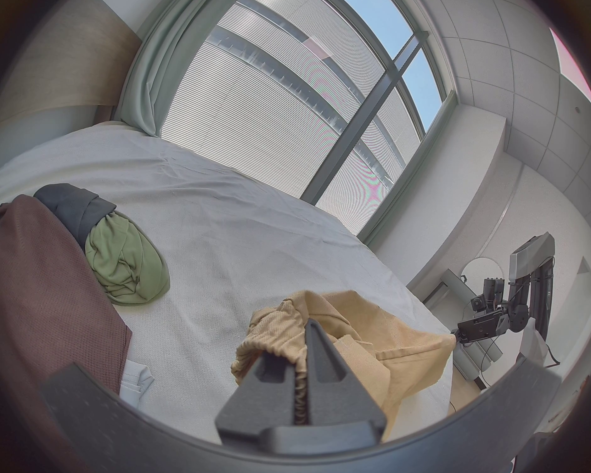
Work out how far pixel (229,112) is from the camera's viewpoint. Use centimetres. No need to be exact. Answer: 84
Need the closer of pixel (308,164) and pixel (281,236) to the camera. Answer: pixel (281,236)
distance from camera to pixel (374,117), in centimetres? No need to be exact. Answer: 122
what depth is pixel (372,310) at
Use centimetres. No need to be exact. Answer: 23
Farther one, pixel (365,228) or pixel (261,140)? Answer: pixel (365,228)
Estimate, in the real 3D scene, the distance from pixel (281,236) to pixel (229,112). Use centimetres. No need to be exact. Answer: 94
